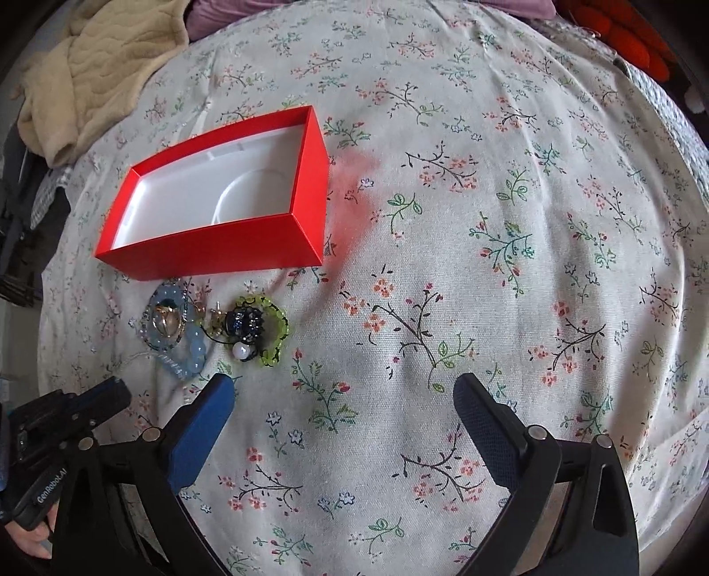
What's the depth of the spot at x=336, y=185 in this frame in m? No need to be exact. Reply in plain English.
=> About 0.18 meters.
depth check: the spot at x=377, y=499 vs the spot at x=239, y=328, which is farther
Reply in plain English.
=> The spot at x=239, y=328 is further away.
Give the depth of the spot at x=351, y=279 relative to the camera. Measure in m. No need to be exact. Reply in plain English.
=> It's roughly 0.16 meters from the lens.
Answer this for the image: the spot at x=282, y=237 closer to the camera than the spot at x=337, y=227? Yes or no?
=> yes
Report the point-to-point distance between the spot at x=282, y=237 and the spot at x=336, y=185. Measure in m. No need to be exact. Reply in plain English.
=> My estimate is 0.07 meters.
